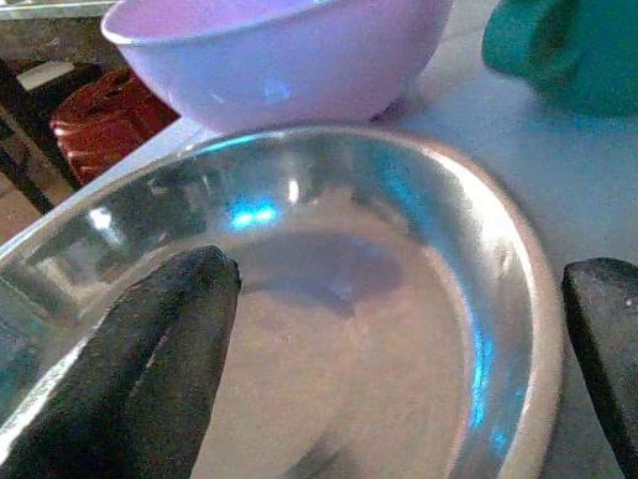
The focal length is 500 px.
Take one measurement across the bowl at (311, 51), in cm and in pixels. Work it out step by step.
True span ≈ 11.5 cm
Endpoints: (121, 51), (433, 51)
Span in the image = 433 - 121 = 312 px
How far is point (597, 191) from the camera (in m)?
0.153
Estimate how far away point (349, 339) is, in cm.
13.4
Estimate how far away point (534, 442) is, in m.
0.077
